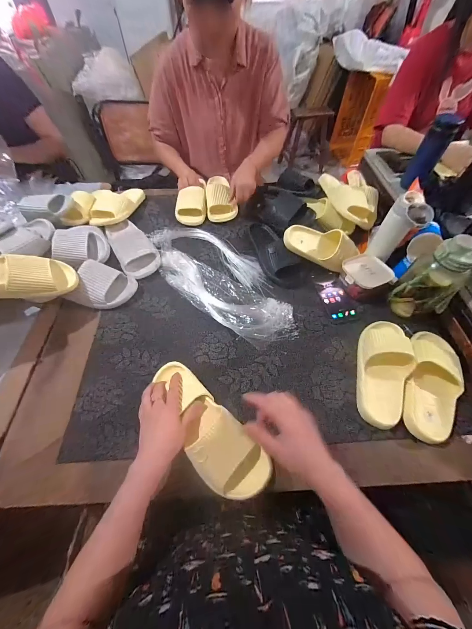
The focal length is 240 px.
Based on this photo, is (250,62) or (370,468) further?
(250,62)

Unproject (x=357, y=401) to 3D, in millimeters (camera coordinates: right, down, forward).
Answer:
(257, 185, 505)

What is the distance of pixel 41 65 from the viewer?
1.49m

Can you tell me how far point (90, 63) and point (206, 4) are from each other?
205.0cm

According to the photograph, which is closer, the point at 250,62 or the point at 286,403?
the point at 286,403

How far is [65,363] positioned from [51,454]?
0.19 metres

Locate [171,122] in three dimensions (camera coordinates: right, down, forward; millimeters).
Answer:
(-236, -708, 878)

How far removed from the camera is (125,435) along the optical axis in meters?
0.47

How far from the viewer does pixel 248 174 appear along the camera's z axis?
0.77 meters

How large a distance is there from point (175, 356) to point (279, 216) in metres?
0.52

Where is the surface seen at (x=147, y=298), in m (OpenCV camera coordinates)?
(-0.241, -0.043, 0.652)

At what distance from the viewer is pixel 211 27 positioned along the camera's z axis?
63.9 centimetres

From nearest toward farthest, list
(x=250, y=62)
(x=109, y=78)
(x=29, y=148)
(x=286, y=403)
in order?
(x=286, y=403) < (x=250, y=62) < (x=29, y=148) < (x=109, y=78)

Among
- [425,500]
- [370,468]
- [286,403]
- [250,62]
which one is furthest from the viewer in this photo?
[250,62]

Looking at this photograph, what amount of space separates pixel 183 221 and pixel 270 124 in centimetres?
46.7

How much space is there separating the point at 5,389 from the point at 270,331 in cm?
60.6

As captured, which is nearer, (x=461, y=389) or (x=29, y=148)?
(x=461, y=389)

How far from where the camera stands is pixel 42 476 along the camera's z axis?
0.48 meters

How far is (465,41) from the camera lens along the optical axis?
0.78 meters

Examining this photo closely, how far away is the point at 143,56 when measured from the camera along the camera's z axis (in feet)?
5.74

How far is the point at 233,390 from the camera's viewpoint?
1.707 ft

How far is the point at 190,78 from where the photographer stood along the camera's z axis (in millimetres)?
782

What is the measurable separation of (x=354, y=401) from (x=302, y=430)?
218mm
